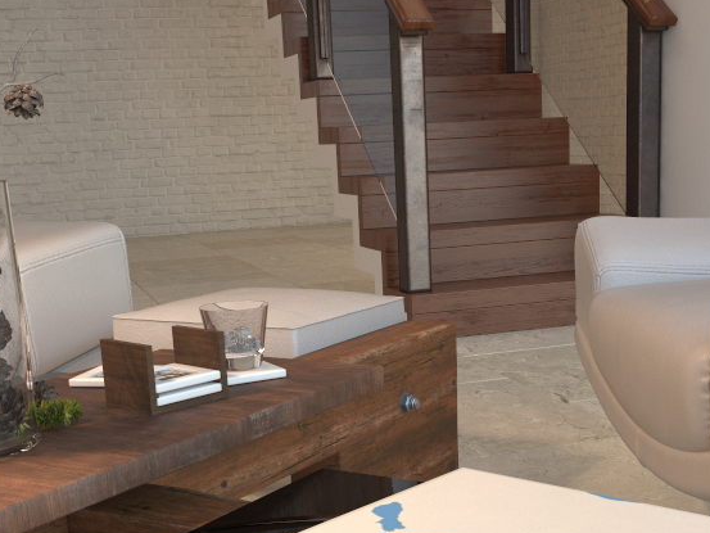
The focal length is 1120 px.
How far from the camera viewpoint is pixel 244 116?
913 centimetres

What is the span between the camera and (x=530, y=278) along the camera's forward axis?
4.10 m

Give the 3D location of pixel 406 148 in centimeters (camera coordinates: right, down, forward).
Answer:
(17, -39, 379)

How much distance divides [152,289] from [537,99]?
2.07 m

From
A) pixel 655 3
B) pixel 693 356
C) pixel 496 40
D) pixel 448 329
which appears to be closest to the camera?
pixel 693 356

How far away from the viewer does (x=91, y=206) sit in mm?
8827

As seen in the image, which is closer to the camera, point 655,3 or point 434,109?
point 655,3

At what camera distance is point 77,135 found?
8.75 metres

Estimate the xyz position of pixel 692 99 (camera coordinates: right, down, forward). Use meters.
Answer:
(1.15, -0.56, 3.89)

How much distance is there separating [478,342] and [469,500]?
113 inches

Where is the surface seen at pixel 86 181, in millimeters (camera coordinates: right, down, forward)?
(-2063, -636, 8801)

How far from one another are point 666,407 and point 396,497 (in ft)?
2.22

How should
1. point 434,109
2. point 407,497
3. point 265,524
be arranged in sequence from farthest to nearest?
1. point 434,109
2. point 265,524
3. point 407,497

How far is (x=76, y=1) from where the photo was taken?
8.67 m

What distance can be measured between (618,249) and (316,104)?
9.43 feet

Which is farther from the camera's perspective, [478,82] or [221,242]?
[221,242]

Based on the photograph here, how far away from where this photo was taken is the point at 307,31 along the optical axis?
202 inches

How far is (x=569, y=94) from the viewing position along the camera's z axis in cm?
460

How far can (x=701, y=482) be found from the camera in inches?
53.8

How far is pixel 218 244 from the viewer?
791 centimetres

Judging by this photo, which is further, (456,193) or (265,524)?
(456,193)

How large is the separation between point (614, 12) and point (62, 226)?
2.43 m

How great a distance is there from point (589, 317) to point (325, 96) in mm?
2911
